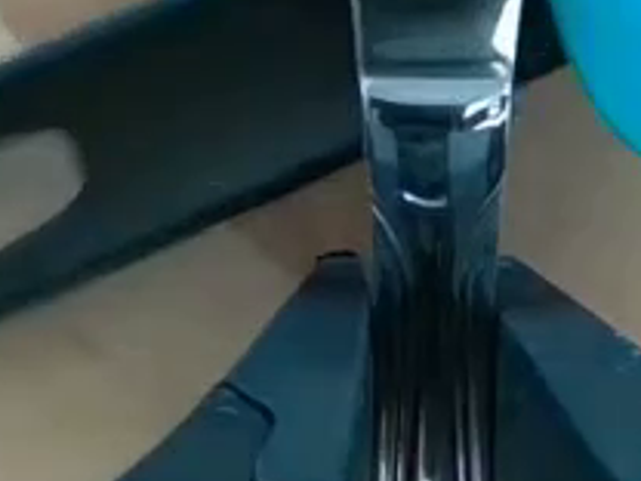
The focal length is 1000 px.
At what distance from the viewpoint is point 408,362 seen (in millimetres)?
92

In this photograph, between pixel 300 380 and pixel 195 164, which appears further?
pixel 195 164

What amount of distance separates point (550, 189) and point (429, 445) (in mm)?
33

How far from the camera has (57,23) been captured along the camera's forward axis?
0.338ft

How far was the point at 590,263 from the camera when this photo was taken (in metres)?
0.112

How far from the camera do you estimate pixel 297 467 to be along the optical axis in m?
0.065

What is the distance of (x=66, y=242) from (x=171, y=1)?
0.084ft

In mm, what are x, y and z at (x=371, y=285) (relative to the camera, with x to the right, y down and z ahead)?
(5, 4, 94)

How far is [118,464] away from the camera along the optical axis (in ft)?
0.367

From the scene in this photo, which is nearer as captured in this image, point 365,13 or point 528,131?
point 365,13

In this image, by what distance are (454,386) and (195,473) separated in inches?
1.37

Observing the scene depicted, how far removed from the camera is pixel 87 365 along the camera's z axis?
0.110 meters

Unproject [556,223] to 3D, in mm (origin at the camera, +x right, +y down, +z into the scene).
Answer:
(26, -2, 111)

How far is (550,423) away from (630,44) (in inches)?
1.26

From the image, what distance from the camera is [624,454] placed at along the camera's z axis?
0.067 meters

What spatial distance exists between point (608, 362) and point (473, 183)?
0.019m

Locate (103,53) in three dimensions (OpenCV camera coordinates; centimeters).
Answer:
(-2.1, -1.8, 9.6)

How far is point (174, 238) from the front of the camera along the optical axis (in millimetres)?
101

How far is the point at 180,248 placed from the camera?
10.8cm

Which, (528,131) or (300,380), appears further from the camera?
(528,131)

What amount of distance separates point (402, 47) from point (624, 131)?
0.022 m
